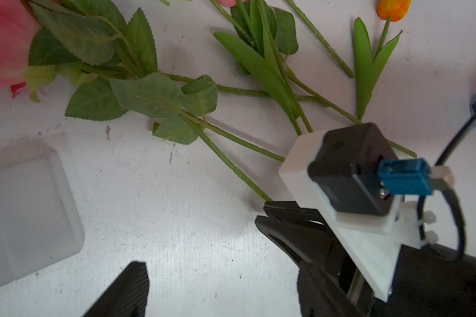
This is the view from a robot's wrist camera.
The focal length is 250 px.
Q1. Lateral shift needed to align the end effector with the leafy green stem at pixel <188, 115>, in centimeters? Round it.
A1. left: 3 cm

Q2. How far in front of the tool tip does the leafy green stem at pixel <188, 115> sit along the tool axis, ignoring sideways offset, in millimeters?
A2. 130 mm

